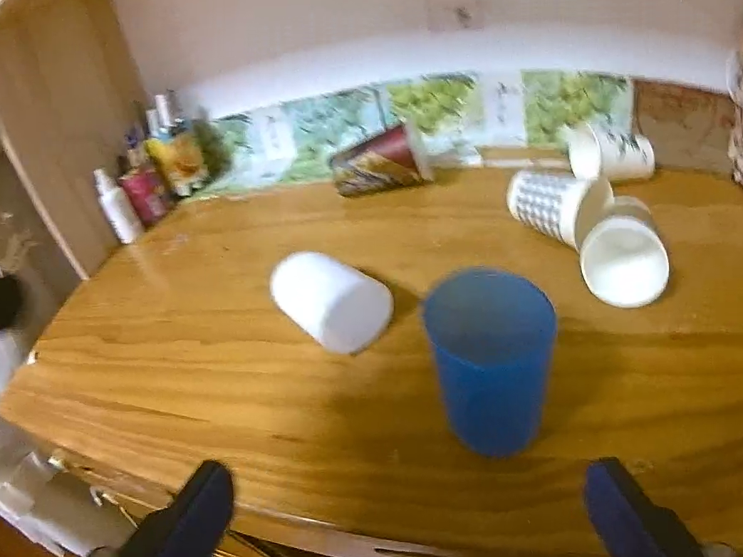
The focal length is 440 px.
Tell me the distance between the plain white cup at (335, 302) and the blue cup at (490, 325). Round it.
0.13m or so.

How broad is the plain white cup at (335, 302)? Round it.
Maybe 0.06m.

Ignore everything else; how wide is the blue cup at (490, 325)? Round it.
Close to 0.06m.

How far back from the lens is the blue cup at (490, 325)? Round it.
That's 0.21m.

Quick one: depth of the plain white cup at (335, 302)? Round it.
Around 0.30m.

